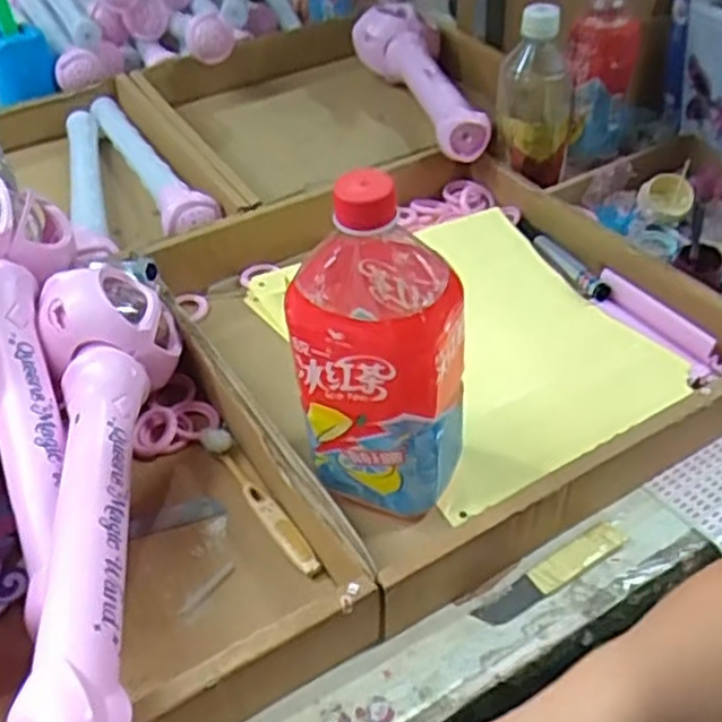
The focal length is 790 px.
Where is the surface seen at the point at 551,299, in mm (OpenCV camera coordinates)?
(157, -51, 653)

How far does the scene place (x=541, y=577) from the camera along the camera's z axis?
18.65 inches

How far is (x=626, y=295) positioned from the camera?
64.0 cm

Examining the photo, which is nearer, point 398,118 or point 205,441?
point 205,441

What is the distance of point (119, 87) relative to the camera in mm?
880

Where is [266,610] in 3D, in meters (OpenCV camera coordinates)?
(-0.055, 0.146, 0.463)

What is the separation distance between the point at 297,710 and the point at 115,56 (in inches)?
31.86

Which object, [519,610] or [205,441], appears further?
[205,441]

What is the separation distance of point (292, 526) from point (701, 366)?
0.326m

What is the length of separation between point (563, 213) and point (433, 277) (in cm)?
29.6

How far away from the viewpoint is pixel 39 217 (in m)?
0.585

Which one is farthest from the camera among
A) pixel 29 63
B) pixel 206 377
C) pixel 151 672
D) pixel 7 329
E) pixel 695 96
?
pixel 29 63

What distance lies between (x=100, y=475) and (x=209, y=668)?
4.78 inches

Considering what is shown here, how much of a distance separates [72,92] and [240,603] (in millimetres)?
682

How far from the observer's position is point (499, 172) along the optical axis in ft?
2.462

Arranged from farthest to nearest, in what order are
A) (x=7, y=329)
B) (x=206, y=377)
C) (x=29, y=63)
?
1. (x=29, y=63)
2. (x=206, y=377)
3. (x=7, y=329)

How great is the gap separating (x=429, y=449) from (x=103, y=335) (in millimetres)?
224

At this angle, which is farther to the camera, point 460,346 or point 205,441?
point 205,441

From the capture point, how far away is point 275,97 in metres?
0.951

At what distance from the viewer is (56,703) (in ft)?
1.061

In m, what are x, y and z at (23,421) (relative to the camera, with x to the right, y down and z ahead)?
(-0.204, 0.036, 0.479)

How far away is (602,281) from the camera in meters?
0.651

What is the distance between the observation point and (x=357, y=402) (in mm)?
435
